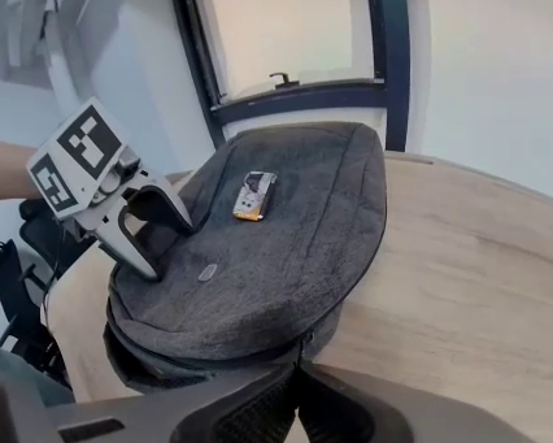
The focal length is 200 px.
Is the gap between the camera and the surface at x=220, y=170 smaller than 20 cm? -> Nope.
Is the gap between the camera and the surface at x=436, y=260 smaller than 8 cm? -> Nope.
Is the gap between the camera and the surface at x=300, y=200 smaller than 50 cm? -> Yep.
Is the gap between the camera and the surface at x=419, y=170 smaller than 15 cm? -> Nope.
